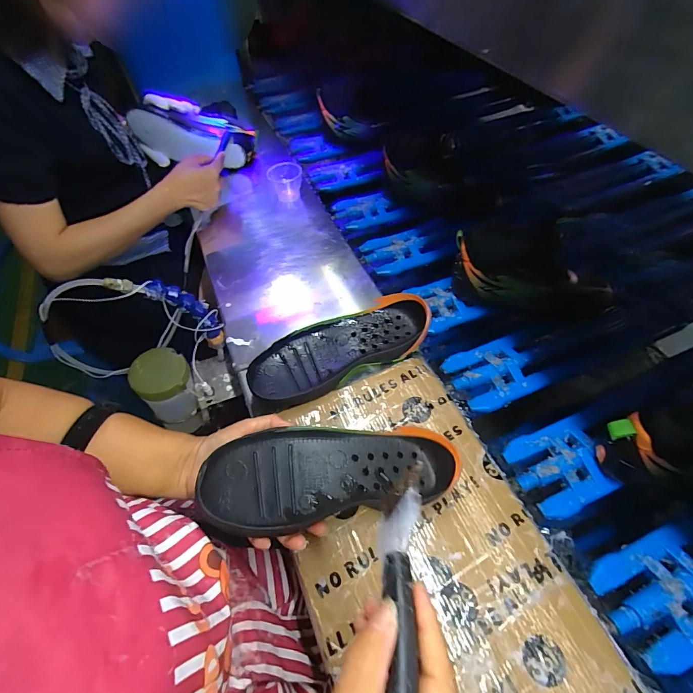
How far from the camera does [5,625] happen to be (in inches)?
5.91

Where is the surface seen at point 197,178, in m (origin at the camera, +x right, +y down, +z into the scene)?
(-0.253, -0.285, 0.633)

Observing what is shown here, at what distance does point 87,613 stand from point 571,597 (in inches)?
15.00

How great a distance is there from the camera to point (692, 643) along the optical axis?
0.35m

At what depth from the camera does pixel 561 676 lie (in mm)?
313

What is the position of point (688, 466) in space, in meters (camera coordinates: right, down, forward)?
(0.340, 0.120, 0.380)

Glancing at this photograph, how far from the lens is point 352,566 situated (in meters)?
0.37

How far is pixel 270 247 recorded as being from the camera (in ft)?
2.16

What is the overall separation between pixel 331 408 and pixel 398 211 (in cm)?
46.5

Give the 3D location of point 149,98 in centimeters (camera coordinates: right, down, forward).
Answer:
(-36.4, -45.7, 69.0)

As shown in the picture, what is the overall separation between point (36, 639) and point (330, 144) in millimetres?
951

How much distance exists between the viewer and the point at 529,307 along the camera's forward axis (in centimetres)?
56.8

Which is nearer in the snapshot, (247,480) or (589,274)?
(247,480)

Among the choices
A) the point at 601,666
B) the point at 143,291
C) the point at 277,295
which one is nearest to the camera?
the point at 601,666

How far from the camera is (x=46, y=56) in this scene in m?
0.53

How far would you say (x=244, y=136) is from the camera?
0.76 m

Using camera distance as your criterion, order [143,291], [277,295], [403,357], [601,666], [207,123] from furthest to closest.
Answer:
[207,123]
[277,295]
[403,357]
[143,291]
[601,666]

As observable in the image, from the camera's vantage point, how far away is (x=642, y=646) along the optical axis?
1.177ft

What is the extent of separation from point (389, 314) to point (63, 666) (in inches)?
17.34

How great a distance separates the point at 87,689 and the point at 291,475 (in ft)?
0.69

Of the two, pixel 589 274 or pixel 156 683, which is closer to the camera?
pixel 156 683

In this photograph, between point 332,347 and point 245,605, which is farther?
point 332,347

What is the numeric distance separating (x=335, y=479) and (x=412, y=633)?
0.18m
